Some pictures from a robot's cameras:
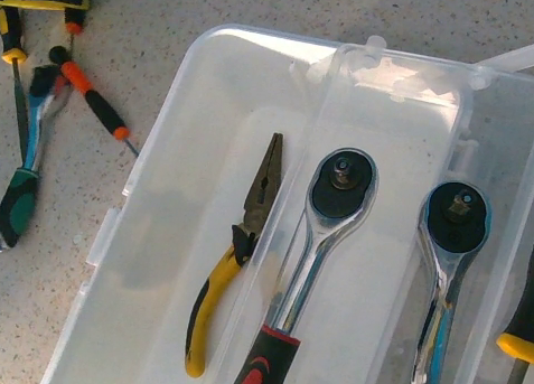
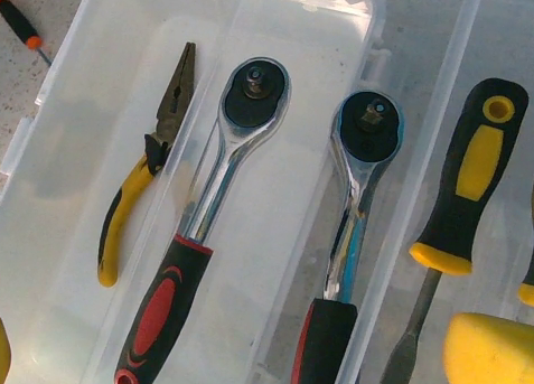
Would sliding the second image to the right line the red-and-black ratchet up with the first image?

yes

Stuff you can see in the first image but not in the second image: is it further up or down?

up

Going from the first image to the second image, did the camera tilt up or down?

down

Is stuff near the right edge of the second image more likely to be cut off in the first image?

yes

